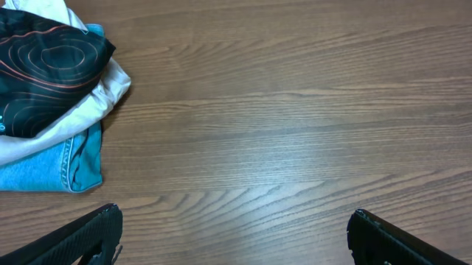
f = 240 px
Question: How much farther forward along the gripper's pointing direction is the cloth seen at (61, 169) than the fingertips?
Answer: approx. 20.6 centimetres

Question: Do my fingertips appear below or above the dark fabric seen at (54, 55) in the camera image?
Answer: below

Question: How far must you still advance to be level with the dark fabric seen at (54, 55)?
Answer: approx. 25.3 centimetres

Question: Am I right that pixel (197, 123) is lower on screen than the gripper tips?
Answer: no

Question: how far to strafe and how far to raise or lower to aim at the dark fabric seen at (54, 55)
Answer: 23.9 centimetres left; 2.7 centimetres up

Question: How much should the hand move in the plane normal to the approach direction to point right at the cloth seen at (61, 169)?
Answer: 24.8 centimetres left; 12.2 centimetres down

